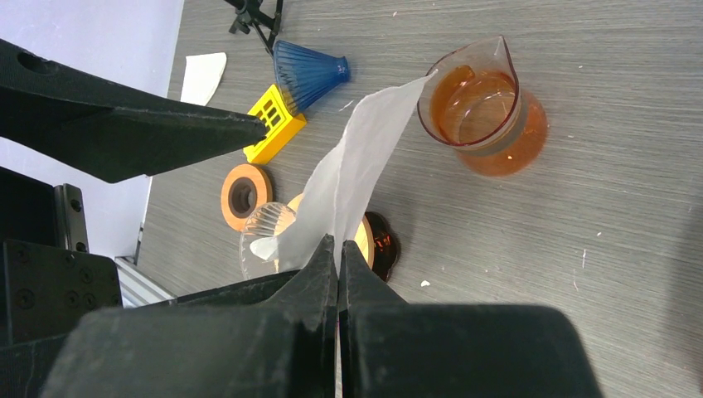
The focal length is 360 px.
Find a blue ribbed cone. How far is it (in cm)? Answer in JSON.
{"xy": [311, 72], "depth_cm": 43.6}
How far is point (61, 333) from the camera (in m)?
0.12
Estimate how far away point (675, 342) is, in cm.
28.4
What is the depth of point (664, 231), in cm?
29.0
